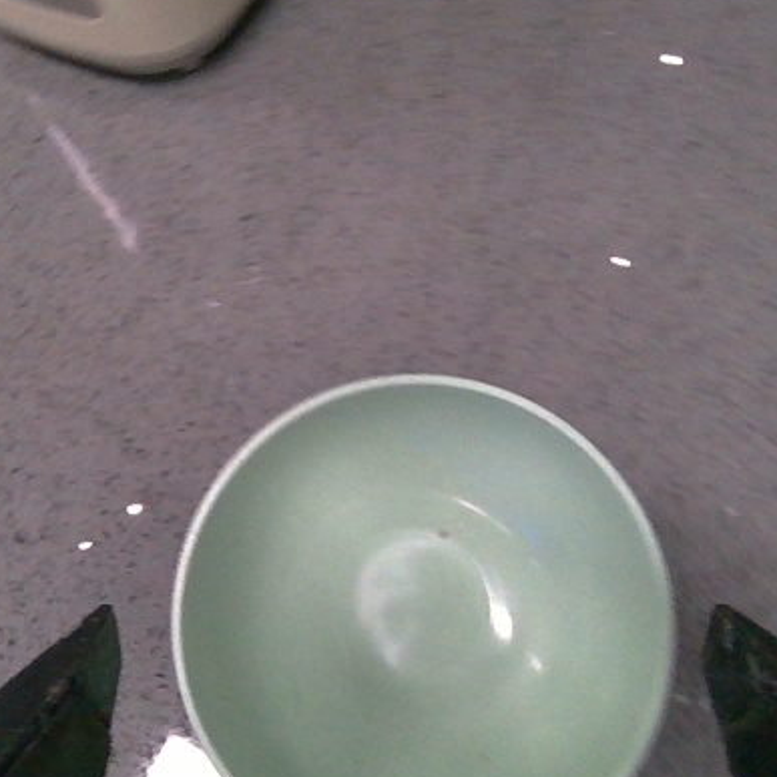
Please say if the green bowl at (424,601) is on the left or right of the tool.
right
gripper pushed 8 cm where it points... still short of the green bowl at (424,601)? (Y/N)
Y
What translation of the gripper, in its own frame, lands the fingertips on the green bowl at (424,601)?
right 2.1 cm, down 9.9 cm, forward 11.8 cm
